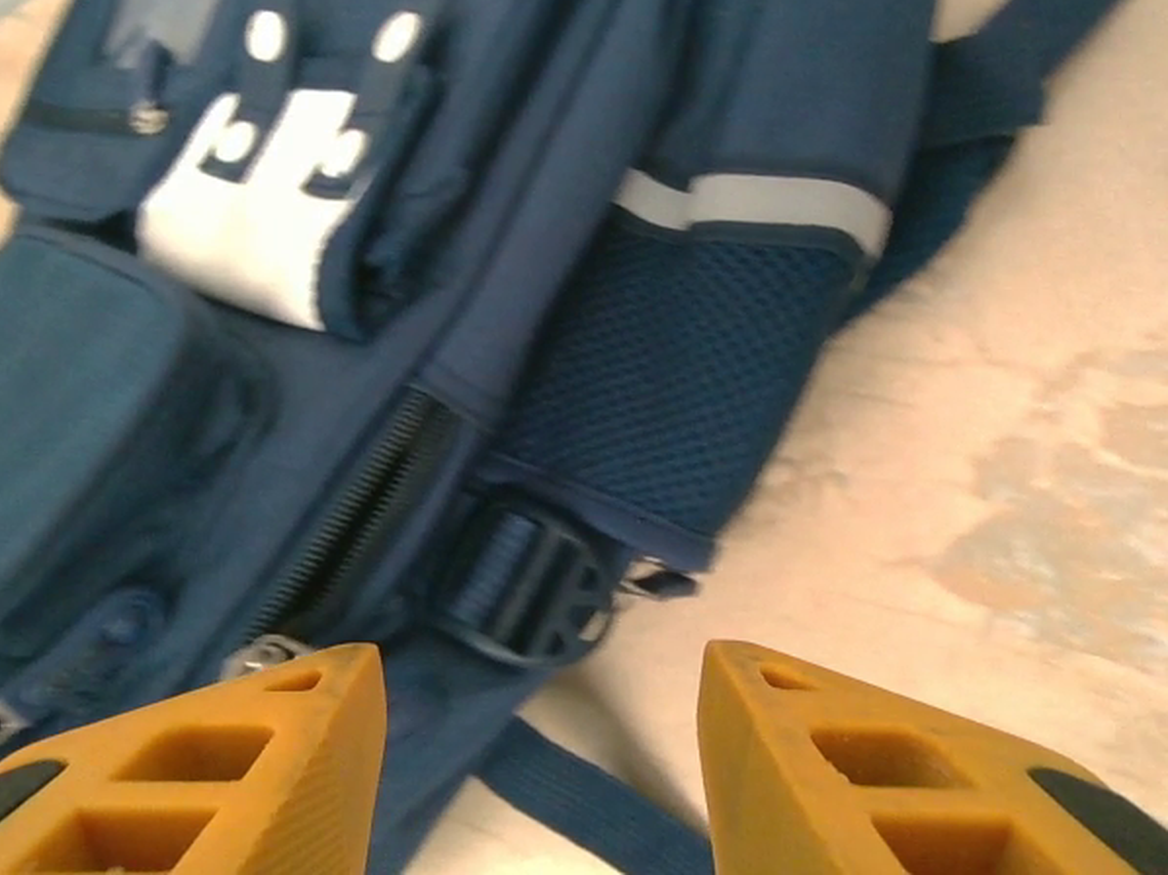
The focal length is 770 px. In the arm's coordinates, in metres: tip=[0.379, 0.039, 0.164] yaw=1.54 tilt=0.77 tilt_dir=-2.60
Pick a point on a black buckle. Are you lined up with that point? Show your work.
Black buckle: pixel (540, 594)
Going straight down, the gripper lands at: (788, 589)
Gap right in the picture ~ -0.033 m
Gap up in the picture ~ 0.004 m
Picture right, in the arm's axes = (cos(yaw), sin(yaw)) = (cos(1.54), sin(1.54)) = (0.031, 1.000)
Picture up, in the arm's axes = (-sin(yaw), cos(yaw)) = (-1.000, 0.031)
Move = gap right * picture right + gap up * picture up = -0.033 * (0.031, 1.000) + 0.004 * (-1.000, 0.031) = (-0.005, -0.033) m
Target = tip + move = (0.379, 0.039) + (-0.005, -0.033) = (0.374, 0.006) m
Distance to move = sqrt((-0.005)**2 + (-0.033)**2) = 0.033 m
Lined up (within 0.02 m)? 0.033 >= 0.02, so no
